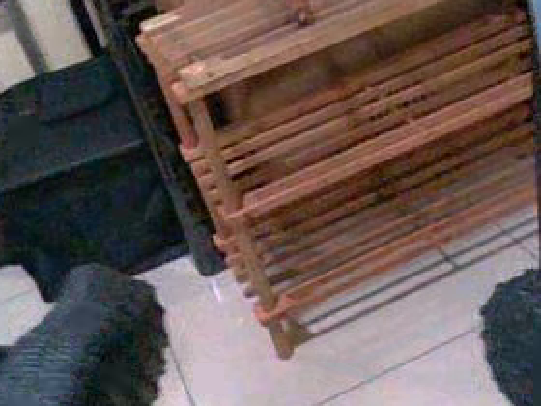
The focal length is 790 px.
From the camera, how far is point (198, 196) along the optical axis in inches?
47.72

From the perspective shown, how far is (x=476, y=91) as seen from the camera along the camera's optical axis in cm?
114.1

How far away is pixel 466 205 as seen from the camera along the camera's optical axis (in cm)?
119.2

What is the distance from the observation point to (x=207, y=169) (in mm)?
1041

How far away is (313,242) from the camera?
118.4 cm

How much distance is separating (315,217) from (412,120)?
0.23 m

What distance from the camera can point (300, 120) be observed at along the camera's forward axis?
3.654ft

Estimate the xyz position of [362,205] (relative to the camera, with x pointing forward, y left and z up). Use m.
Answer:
(1.180, -0.140, -0.005)

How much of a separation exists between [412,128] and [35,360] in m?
0.97

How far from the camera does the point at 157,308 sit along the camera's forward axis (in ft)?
0.31

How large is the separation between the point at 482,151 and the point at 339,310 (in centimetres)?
32.9

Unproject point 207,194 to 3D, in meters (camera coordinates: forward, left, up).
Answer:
(1.014, 0.082, 0.011)

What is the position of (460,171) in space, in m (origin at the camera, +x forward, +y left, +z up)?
(1.193, -0.294, 0.049)

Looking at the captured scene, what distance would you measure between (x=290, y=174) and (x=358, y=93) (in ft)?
0.55

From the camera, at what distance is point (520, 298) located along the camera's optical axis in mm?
90

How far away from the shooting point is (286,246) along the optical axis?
1.18 meters

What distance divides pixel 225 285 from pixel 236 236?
0.941 feet
